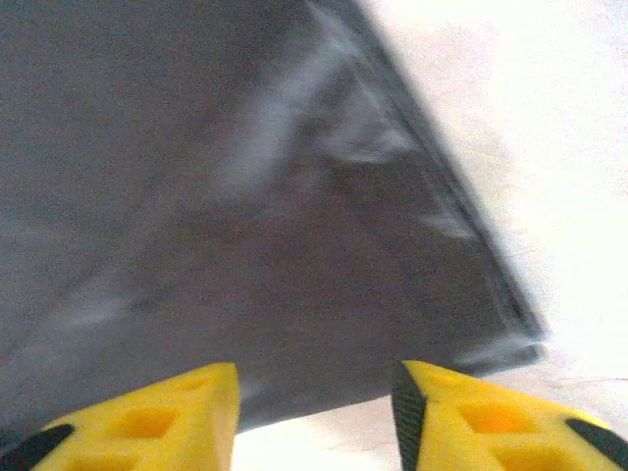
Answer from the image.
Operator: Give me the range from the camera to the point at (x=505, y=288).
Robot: 128 mm
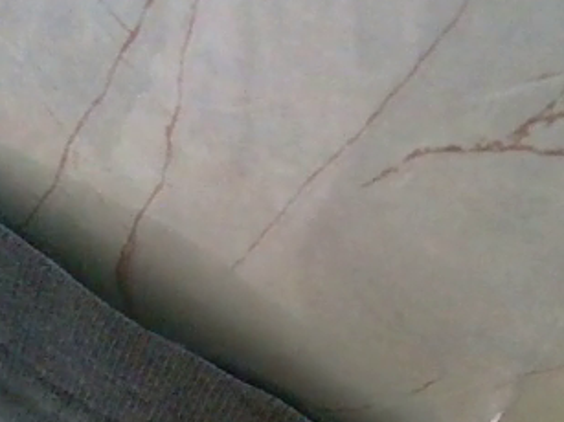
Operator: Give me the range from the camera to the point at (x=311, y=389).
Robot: 84 mm
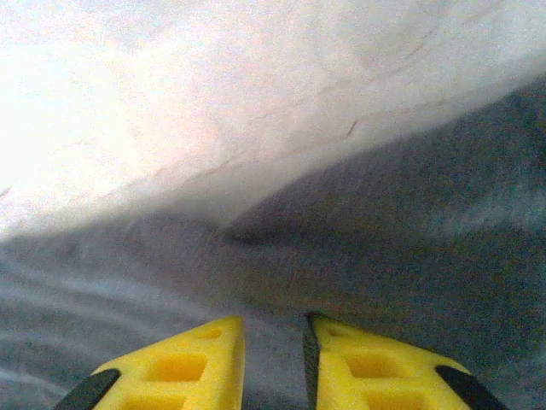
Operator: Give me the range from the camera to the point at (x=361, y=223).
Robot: 84 mm
